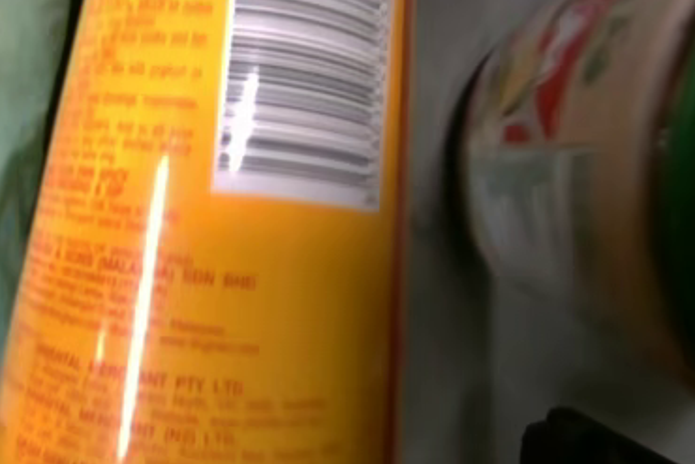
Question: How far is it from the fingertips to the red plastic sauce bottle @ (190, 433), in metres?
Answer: Roughly 0.034 m.

